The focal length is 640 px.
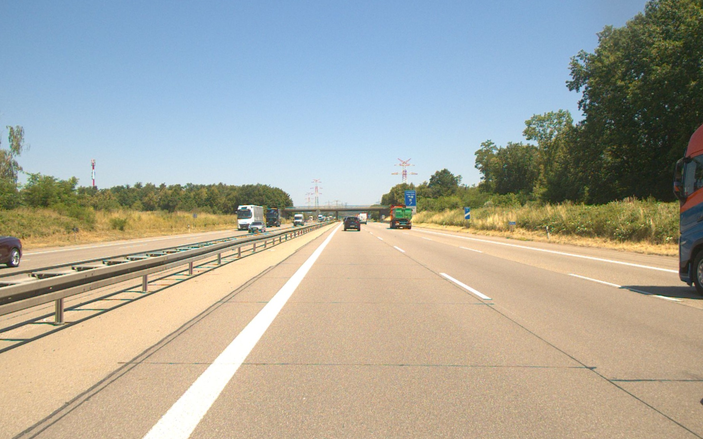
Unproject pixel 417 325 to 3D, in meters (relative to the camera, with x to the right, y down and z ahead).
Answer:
(0.95, 1.46, 9.37)

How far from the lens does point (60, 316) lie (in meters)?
10.1

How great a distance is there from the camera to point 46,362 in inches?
271

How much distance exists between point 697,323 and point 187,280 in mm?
11106

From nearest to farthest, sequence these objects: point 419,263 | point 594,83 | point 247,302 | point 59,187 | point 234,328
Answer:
1. point 234,328
2. point 247,302
3. point 419,263
4. point 594,83
5. point 59,187

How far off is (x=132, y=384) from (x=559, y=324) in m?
6.11

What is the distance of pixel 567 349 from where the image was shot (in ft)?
24.9

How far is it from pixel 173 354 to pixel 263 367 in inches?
50.1

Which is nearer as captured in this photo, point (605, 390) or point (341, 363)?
point (605, 390)

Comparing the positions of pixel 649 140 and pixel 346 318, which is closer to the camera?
pixel 346 318

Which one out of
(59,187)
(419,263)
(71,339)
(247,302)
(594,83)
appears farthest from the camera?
(59,187)

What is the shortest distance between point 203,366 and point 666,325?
263 inches

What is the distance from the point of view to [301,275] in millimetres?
17184

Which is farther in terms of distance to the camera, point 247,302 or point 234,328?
point 247,302

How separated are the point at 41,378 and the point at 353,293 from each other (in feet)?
24.5

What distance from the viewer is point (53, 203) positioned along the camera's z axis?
202 ft

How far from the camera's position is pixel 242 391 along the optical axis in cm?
575

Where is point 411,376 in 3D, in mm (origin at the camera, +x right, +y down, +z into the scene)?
(582, 1452, 6252)

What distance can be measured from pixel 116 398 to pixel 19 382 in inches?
50.0

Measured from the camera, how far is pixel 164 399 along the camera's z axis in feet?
18.0

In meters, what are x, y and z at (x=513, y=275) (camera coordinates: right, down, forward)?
(4.40, 1.46, 17.48)

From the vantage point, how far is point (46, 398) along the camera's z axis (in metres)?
5.45

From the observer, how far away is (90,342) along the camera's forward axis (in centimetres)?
795
